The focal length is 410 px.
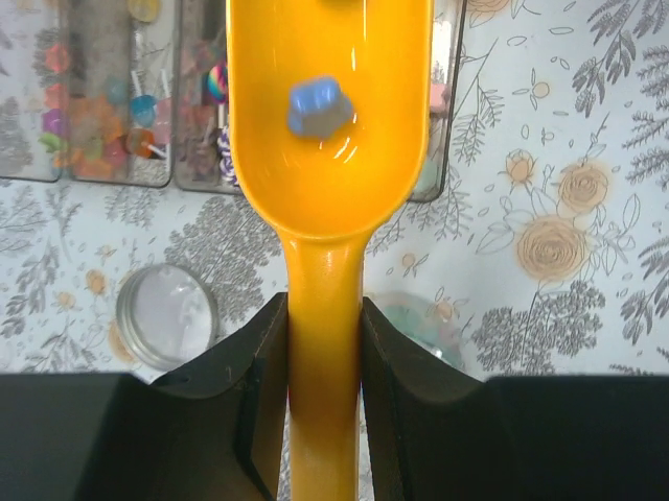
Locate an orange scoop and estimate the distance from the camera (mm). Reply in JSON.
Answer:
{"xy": [329, 193], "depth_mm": 123}

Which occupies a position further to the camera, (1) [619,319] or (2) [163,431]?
(1) [619,319]

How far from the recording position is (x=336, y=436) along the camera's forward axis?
0.406 ft

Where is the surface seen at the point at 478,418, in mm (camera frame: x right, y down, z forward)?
(13, 14, 36)

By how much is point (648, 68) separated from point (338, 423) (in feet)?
0.87

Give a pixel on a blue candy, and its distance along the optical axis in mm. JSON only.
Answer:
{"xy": [319, 108], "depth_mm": 120}

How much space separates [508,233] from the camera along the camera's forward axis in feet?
0.86

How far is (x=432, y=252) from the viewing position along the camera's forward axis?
0.900ft

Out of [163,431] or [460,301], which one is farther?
[460,301]

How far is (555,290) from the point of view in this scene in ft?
0.85

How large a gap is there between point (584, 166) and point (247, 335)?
240 mm

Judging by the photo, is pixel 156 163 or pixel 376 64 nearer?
pixel 376 64

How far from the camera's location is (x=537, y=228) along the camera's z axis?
0.843 feet

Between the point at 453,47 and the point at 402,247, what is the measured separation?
5.15 inches

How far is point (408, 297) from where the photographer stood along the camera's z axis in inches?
11.08

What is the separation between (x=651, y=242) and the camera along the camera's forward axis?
0.796 feet

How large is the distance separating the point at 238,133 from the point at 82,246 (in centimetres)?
28.9

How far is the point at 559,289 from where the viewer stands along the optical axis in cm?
25.8

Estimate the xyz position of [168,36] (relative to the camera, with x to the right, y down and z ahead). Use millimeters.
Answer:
(-117, -162, 301)
